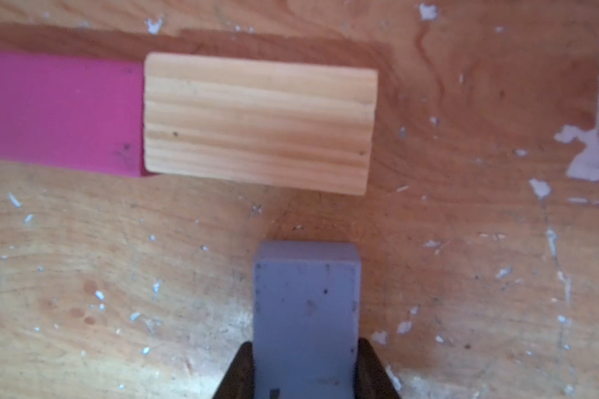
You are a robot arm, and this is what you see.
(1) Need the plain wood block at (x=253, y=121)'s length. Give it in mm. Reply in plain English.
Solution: Roughly 60 millimetres at its longest.
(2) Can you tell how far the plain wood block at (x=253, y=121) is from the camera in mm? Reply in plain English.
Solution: Approximately 78 millimetres.
